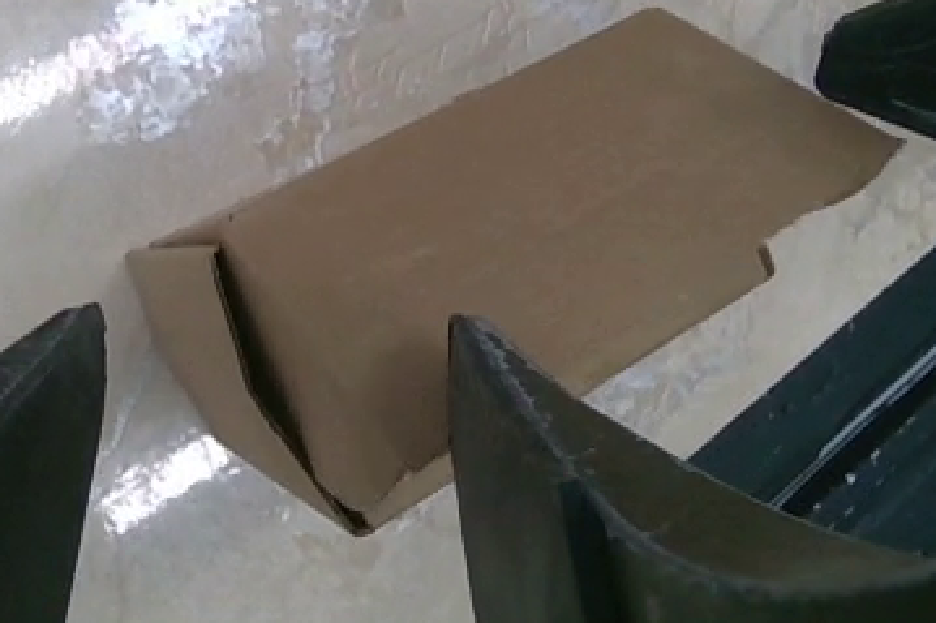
Q1. State whether the box at (593, 199) appears left or right of the gripper. Return JSON.
A1. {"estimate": "right"}

Q2. Distance of the box at (593, 199) from the lens in centimeters? Return JSON.
A2. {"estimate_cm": 17.9}

